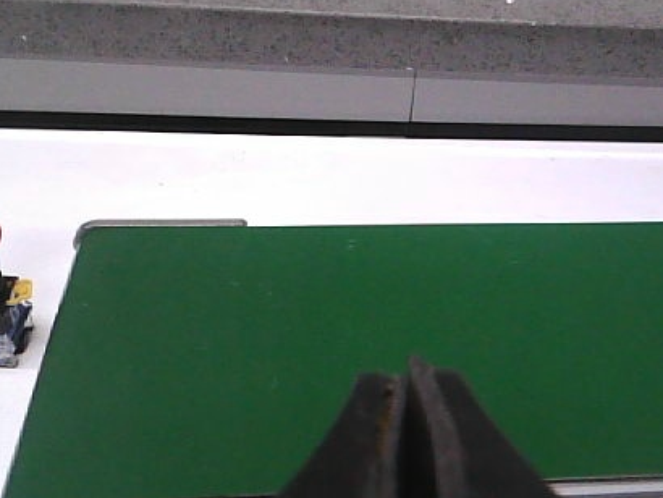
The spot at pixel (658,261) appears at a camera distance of 15.2 in.
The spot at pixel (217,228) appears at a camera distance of 15.7 in.
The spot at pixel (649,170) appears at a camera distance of 22.1 in.
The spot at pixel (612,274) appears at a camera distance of 14.9 in.
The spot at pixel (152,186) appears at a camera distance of 21.2 in.
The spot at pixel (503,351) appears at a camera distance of 13.4 in.
